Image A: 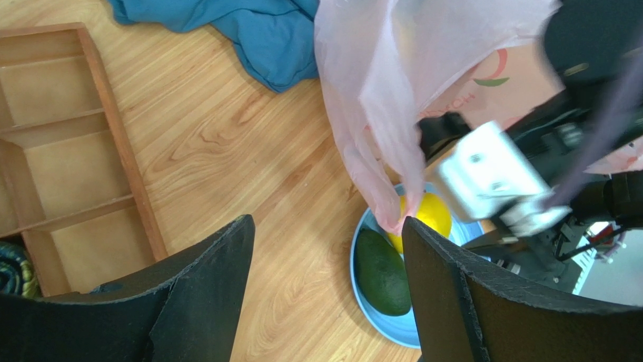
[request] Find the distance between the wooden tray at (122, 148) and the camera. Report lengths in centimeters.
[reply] 31.6 centimetres
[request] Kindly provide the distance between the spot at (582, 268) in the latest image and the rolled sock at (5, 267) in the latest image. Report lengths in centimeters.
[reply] 70.7 centimetres
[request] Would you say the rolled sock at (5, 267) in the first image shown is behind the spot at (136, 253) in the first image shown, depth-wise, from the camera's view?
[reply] No
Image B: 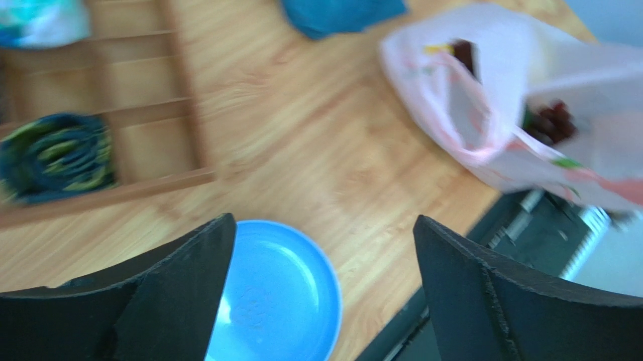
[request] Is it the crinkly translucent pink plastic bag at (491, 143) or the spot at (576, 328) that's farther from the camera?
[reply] The crinkly translucent pink plastic bag at (491, 143)
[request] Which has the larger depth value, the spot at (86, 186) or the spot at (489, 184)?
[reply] The spot at (489, 184)
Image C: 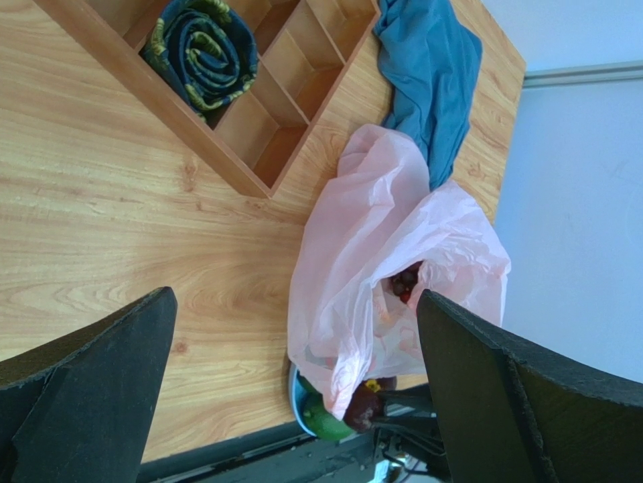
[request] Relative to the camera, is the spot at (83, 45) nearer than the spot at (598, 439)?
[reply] No
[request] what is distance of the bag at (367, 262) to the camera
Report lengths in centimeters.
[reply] 41.5 centimetres
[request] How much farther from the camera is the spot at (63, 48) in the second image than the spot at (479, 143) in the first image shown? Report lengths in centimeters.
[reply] 15.3 centimetres
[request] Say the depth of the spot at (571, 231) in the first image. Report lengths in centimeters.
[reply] 51.8 centimetres
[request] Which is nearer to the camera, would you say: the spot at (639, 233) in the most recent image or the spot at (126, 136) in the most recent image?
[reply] The spot at (126, 136) in the most recent image
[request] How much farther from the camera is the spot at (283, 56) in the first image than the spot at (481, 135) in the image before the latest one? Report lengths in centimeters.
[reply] 10.9 centimetres
